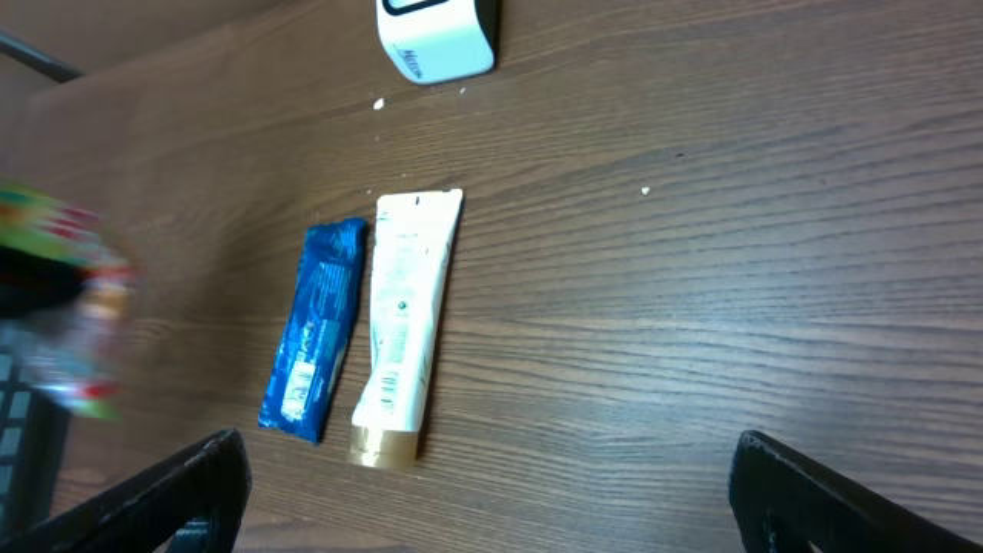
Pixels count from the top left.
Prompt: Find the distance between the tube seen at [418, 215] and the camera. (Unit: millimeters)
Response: 402 mm.

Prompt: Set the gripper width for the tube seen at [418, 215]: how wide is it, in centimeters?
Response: Close to 4.8 cm.

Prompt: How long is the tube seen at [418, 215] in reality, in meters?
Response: I make the tube seen at [418, 215] about 0.212 m.

